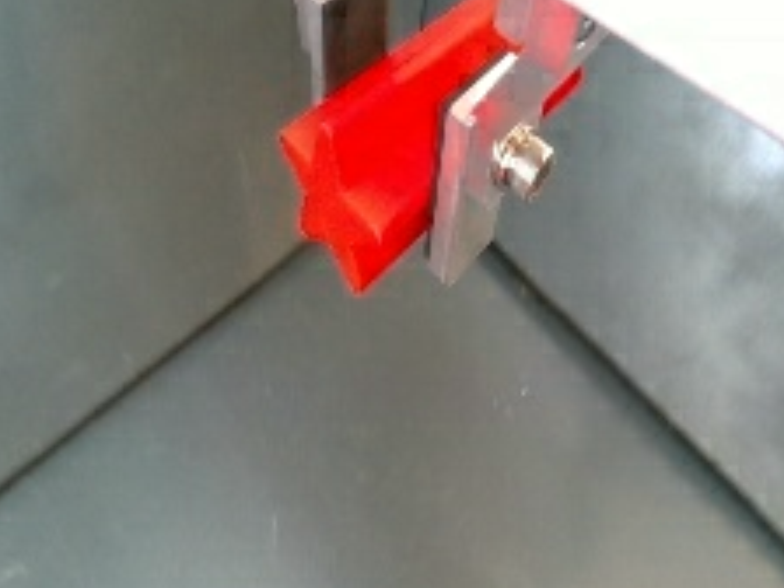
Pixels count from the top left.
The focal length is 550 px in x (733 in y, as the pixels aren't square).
Ignore everything else; how wide is the small screw at (523, 162)? Measure in millimeters. Reply in plain English.
Answer: Roughly 11 mm.
